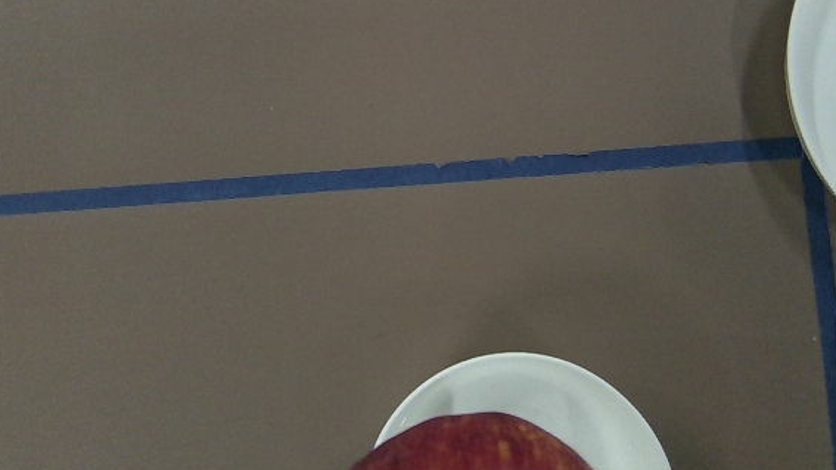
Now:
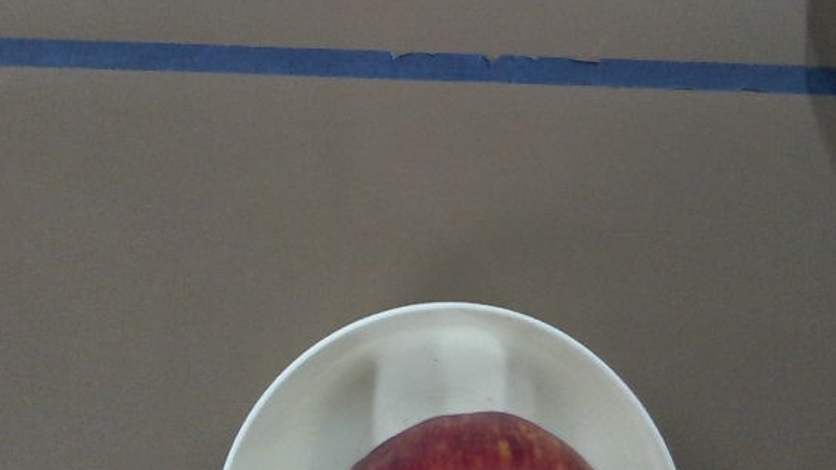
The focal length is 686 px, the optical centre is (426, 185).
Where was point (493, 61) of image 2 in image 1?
[510, 162]
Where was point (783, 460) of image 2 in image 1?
[750, 432]
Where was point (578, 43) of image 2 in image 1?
[572, 142]
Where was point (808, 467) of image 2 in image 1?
[769, 435]
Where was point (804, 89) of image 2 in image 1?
[744, 157]
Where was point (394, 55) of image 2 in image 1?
[438, 165]
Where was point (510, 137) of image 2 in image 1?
[529, 217]
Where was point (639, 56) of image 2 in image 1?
[618, 147]
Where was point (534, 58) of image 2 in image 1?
[540, 157]
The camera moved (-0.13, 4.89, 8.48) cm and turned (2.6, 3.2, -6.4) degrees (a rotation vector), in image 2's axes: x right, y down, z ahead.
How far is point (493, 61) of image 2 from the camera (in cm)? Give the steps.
In image 1: (510, 162)
Lens distortion: small
With the camera's turn undone = (510, 162) rotated by (-2.6, -3.2, 6.4) degrees = (472, 200)
Shift in y = 200 - 61 = 139 px
Pixels from centre = 200 - 185 = 15 px
Depth = (focal length * move down - pixels from centre * move ahead) / shift = (686 * 4.89 - 15 * 8.48) / 139 = (3354.54 - 127.2) / 139 = 3227.34 / 139 = 23.2 cm
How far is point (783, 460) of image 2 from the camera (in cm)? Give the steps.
In image 1: (750, 432)
Lens distortion: small
With the camera's turn undone = (750, 432) rotated by (-2.6, -3.2, 6.4) degrees = (679, 494)
Shift in x = 679 - 783 = -104 px
Pixels from centre = 679 - 426 = 253 px
Depth = (focal length * move right - pixels from centre * move ahead) / shift = (686 * (-0.13) - 253 * 8.48) / (-104) = (-89.18 - 2145.44) / (-104) = -2234.62 / (-104) = 21.5 cm
